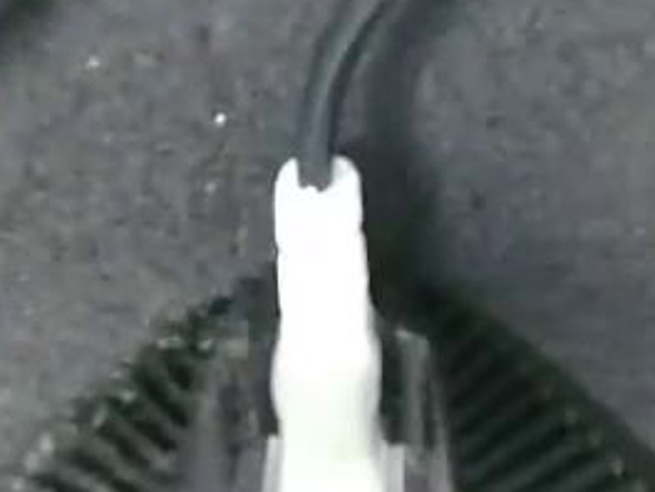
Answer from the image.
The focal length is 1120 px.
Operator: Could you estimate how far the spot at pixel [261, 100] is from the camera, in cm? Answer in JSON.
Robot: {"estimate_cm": 10.9}
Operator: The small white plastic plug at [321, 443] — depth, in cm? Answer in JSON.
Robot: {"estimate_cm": 11.9}
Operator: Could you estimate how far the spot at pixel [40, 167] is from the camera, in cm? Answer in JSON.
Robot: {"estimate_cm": 11.6}
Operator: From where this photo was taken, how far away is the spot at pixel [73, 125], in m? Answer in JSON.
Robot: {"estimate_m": 0.113}
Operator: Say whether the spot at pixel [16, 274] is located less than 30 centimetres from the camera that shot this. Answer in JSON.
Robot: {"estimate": true}
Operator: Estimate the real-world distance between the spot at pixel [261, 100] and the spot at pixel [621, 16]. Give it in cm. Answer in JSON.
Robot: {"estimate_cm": 3.5}
